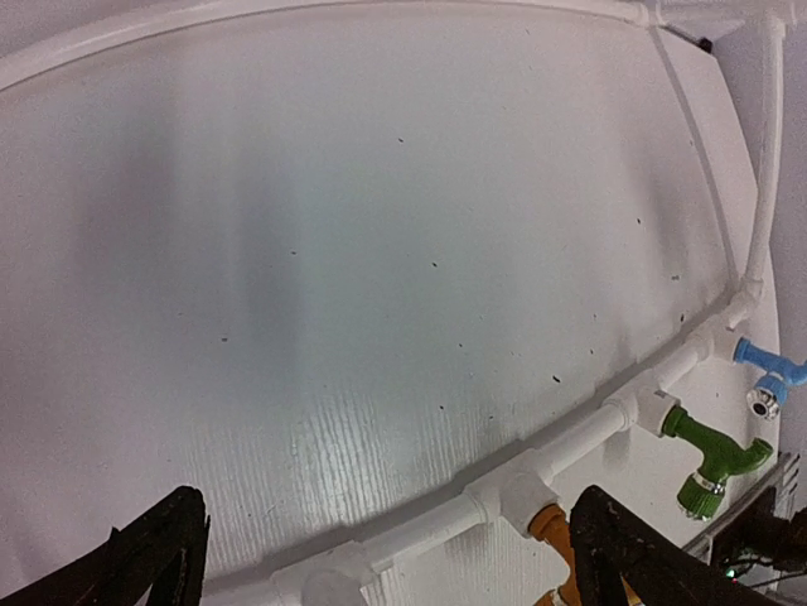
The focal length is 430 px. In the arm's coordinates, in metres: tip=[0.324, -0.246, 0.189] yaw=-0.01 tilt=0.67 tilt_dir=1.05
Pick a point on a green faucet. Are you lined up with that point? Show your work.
Green faucet: at (701, 493)
Spot straight below the gripper: (290, 409)
Gap right in the image ≈ 0.310 m
Gap up in the image ≈ -0.091 m
Image right, in the arm's axes = (cos(yaw), sin(yaw)) = (cos(-0.01), sin(-0.01)) = (1.000, -0.010)
Image up, in the arm's axes = (-sin(yaw), cos(yaw)) = (0.010, 1.000)
Move = gap right × image right + gap up × image up = 0.310 × (1.000, -0.010) + (-0.091) × (0.010, 1.000) = (0.309, -0.094) m
New position = tip + move = (0.324, -0.246) + (0.309, -0.094) = (0.633, -0.340) m
Distance to move = √(0.309² + (-0.094)²) = 0.323 m
Lined up (within 0.02 m)? 0.323 ≥ 0.02, so no
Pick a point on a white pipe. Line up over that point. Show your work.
White pipe: at (98, 37)
Spot straight below the gripper: (290, 409)
Gap right in the image ≈ -0.178 m
Gap up in the image ≈ 0.275 m
Image right, in the arm's axes = (cos(yaw), sin(yaw)) = (cos(-0.01), sin(-0.01)) = (1.000, -0.010)
Image up, in the arm's axes = (-sin(yaw), cos(yaw)) = (0.010, 1.000)
Move = gap right × image right + gap up × image up = -0.178 × (1.000, -0.010) + 0.275 × (0.010, 1.000) = (-0.175, 0.277) m
New position = tip + move = (0.324, -0.246) + (-0.175, 0.277) = (0.149, 0.031) m
Distance to move = √((-0.175)² + 0.277²) = 0.328 m
Lined up before the move (within 0.02 m)? 0.328 ≥ 0.02, so no
